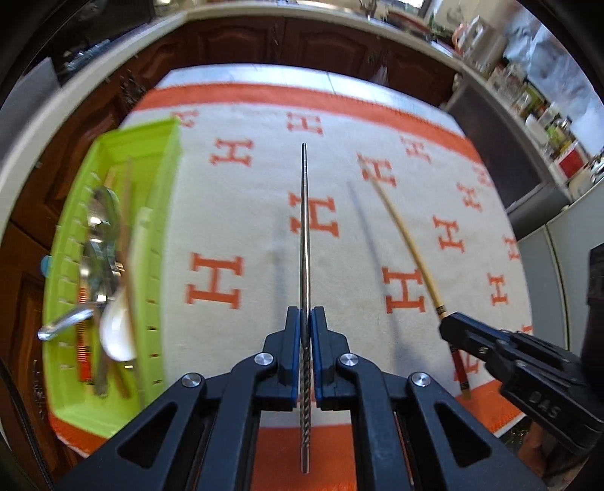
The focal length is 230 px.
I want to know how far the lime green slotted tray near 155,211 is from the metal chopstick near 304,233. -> approximately 11.6 cm
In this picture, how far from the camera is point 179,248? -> approximately 18.8 cm
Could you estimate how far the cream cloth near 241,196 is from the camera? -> approximately 21.8 cm
